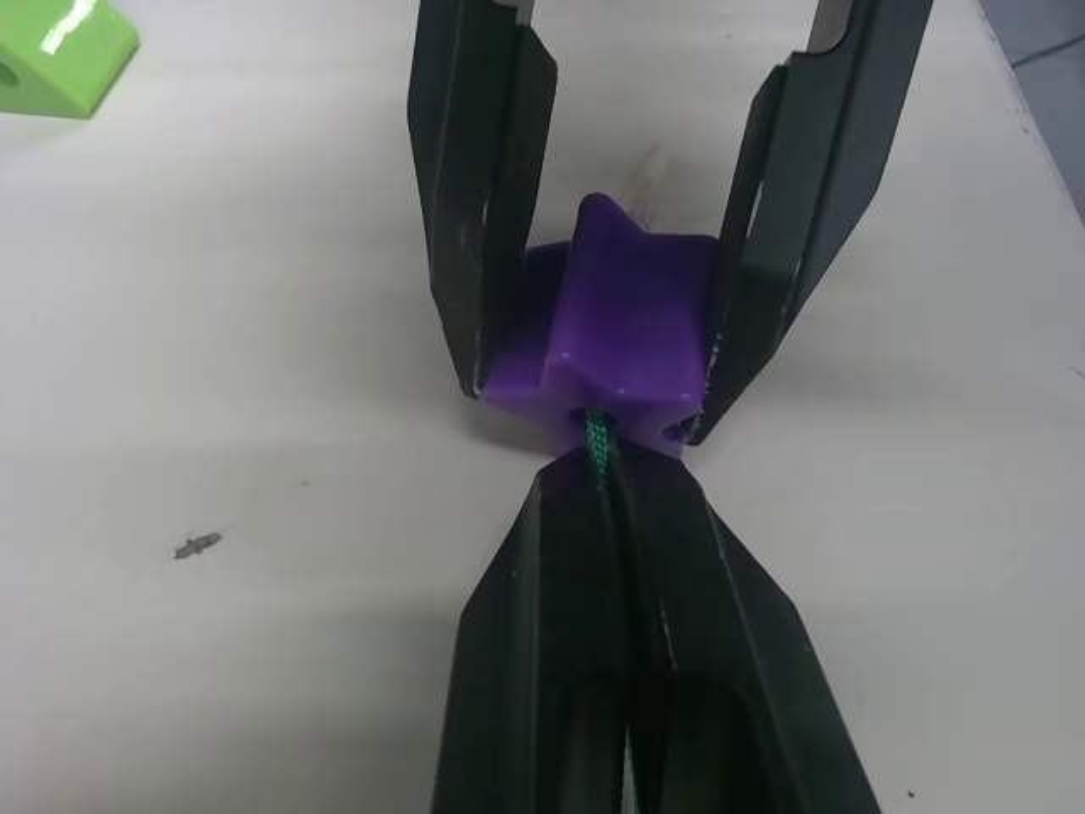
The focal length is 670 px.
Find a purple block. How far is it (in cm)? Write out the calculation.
Pixel: (607, 331)
Edge pixels: (521, 304), (705, 365)
Size in pixels = sqrt((705 - 521)**2 + (365 - 304)**2) = 194 px
True size ~ 2.8 cm
Distance = focal length * true size / size in pixels = 670 * 2.8 / 194 = 9.7 cm
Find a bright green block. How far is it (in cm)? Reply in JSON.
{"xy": [65, 50], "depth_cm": 15.1}
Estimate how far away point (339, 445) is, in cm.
11.0
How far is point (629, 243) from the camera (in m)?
0.095
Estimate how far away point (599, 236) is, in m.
0.096
